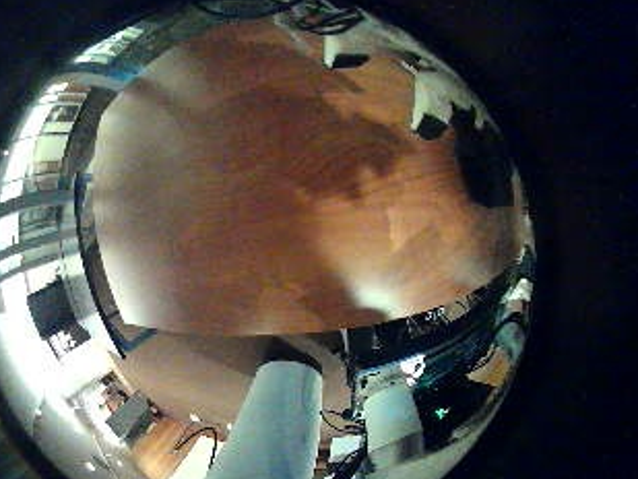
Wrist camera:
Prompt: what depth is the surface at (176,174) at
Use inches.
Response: 4.6 inches, roughly.

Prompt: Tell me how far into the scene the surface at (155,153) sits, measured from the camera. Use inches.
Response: I'd say 4.3 inches.

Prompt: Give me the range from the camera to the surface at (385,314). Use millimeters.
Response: Approximately 148 millimeters.

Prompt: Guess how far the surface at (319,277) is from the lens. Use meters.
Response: Depth: 0.139 meters.

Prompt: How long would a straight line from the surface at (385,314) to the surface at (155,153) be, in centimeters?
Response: Roughly 32.4 centimeters.

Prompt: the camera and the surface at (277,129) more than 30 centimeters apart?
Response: no

